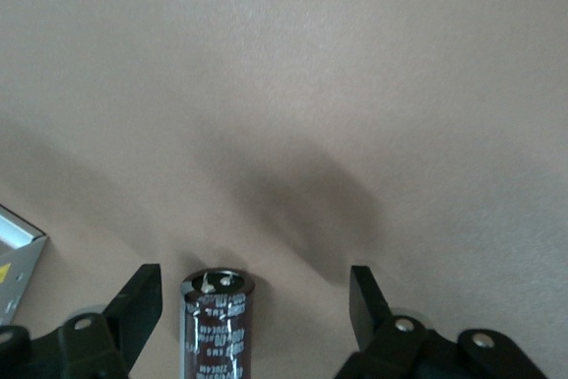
1. In a left-to-right mirrored copy of this picture, which half holds the part of the perforated metal box near <1, 245>: left or right?
right
2. Which way should the gripper drift, right or left, to bump into the perforated metal box near <1, 245>?
left
